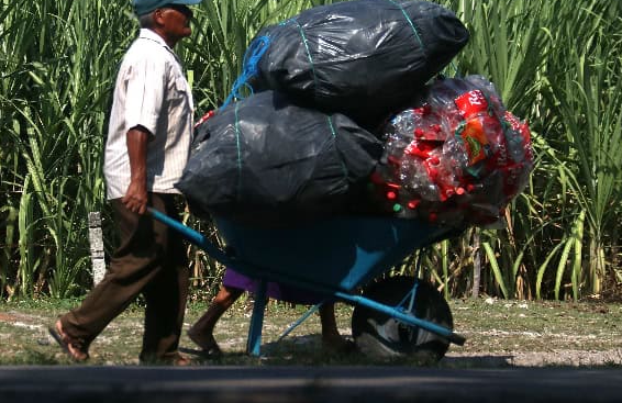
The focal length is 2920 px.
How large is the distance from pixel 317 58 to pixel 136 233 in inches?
41.0

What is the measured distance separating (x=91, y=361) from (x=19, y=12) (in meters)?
7.61

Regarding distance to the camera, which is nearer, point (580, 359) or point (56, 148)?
point (580, 359)

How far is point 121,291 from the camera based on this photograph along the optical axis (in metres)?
12.1

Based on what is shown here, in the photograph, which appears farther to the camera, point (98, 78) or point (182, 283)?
point (98, 78)

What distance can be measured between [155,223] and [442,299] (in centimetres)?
139

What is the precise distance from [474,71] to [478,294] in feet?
5.20

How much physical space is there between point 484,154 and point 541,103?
9.27m

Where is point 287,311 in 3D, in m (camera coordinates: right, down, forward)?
(-0.15, 0.71, 18.87)

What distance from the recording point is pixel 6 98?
63.6 ft

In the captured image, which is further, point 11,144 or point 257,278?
point 11,144

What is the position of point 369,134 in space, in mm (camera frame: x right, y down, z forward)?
(243, -278, 12090)

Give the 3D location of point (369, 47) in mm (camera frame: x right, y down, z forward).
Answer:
(243, -636, 12054)

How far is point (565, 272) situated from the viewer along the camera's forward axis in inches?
846

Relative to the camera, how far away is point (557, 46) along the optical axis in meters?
20.8

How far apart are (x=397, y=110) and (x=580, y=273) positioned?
8.80 metres

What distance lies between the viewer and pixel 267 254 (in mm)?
12307

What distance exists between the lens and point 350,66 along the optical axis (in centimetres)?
1198

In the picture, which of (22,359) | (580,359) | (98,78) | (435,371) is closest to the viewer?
(435,371)

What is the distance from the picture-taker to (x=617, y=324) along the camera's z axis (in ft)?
57.0

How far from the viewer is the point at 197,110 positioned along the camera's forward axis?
19.7 meters

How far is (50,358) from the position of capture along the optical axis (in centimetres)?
1171

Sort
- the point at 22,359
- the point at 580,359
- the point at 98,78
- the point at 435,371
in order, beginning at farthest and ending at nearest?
the point at 98,78
the point at 580,359
the point at 22,359
the point at 435,371
